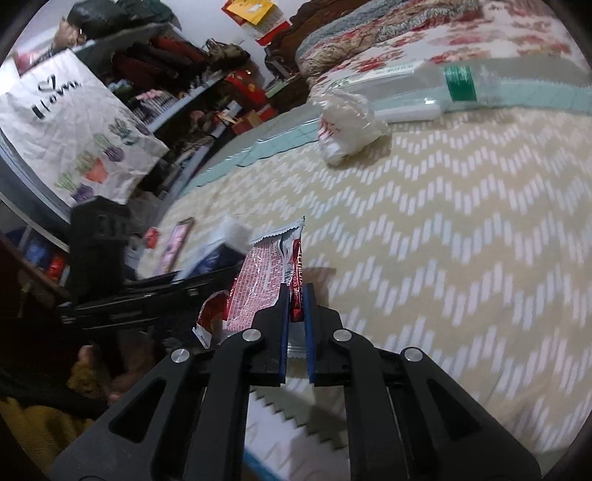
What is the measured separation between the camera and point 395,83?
0.169 metres

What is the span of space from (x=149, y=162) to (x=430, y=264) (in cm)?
119.3

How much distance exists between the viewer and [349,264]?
154 mm

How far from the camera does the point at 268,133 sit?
0.476 metres

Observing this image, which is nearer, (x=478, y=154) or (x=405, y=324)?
(x=405, y=324)

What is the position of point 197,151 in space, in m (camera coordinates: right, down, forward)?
(-0.626, -0.549, 1.286)

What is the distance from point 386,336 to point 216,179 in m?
0.489

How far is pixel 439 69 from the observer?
0.450 ft

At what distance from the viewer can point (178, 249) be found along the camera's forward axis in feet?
1.265

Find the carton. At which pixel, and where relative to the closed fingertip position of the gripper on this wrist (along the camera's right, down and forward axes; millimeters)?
(218, 255), offset (-57, -24, 29)

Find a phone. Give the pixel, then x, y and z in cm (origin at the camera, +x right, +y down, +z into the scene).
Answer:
(174,248), at (-23.2, 2.0, 39.4)

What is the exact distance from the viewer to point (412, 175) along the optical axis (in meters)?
0.162

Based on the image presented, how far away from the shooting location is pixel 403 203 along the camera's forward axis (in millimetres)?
153

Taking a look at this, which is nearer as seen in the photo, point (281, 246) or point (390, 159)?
point (281, 246)

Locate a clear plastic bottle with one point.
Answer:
[437,93]

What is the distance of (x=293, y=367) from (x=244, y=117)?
1815mm

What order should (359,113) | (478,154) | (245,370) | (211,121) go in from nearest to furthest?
1. (245,370)
2. (478,154)
3. (359,113)
4. (211,121)

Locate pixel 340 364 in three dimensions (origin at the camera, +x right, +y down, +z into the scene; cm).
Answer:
(1.5, 4.2, 6.7)

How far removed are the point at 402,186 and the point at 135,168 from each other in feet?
3.584

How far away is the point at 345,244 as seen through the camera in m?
0.166
